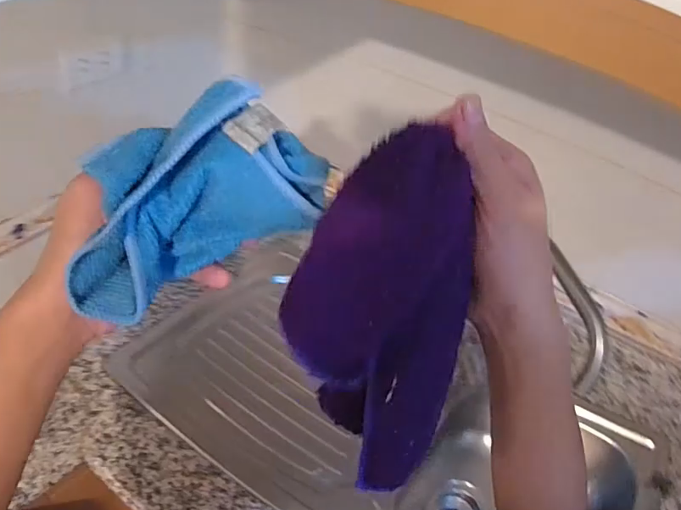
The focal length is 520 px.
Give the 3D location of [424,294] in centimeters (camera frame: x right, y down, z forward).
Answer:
(3.6, 1.7, 22.3)

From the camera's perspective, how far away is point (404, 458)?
252 millimetres

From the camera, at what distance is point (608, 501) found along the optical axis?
676 mm

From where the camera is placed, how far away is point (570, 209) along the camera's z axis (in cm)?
72.3

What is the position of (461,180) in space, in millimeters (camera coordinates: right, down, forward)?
(54, -32, 227)

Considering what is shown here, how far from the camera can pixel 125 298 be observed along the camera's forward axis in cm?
22.6

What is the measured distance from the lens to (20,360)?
224 millimetres

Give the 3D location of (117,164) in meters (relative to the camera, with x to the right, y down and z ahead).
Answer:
(-0.095, -0.037, 0.206)

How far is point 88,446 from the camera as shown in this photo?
0.614 m

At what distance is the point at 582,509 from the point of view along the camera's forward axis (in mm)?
320

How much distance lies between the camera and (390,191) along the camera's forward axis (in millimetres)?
220

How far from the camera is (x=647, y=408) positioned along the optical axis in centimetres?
79.6
